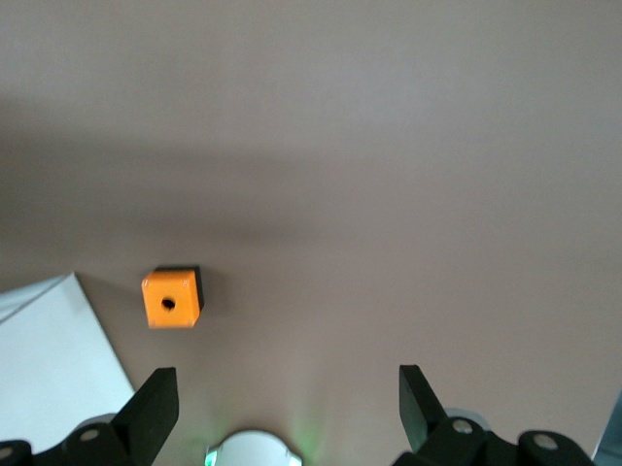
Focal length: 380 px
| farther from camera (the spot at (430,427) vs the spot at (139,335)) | The spot at (139,335). |
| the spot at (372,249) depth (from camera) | 24.1 inches. |
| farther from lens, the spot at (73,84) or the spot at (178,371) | The spot at (178,371). |
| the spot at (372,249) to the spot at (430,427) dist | 19.8 inches. |
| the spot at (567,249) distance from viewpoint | 24.1 inches. |
